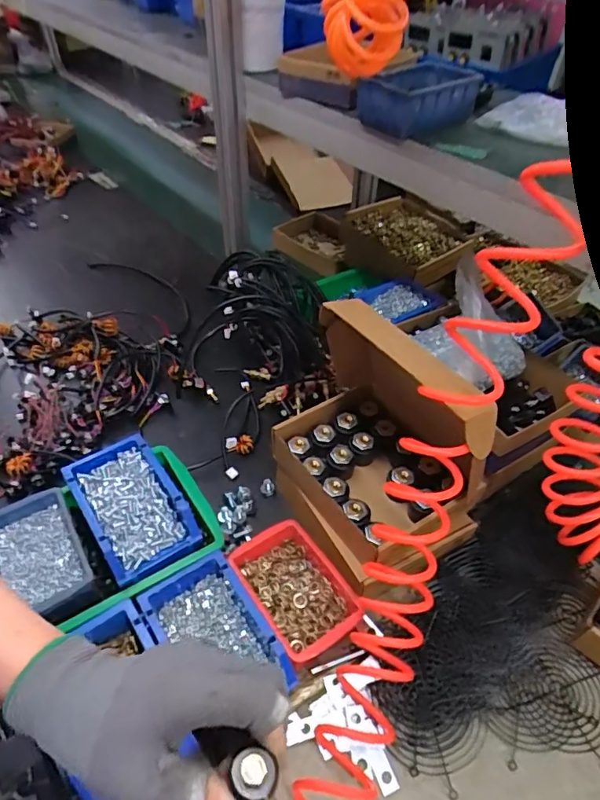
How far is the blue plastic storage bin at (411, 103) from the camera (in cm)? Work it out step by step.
Edges: (358, 118), (482, 76)
Real size: about 16.5 cm
Apparent size = sqrt((482 - 358)^2 + (118 - 76)^2) = 131 px
Focal length: about 510 px
Distance = focal length * real size / apparent size = 510 * 16.5 / 131 = 64.2 cm
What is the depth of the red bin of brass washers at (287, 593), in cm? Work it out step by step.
Edges: (261, 531), (334, 645)
Real size: about 15.7 cm
Apparent size = sqrt((334 - 261)^2 + (645 - 531)^2) = 135 px
Distance = focal length * real size / apparent size = 510 * 15.7 / 135 = 59.3 cm
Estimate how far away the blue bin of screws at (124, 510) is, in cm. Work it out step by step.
Edges: (102, 449), (162, 568)
Real size: about 15.6 cm
Apparent size = sqrt((162 - 102)^2 + (568 - 449)^2) = 133 px
Distance = focal length * real size / apparent size = 510 * 15.6 / 133 = 59.8 cm
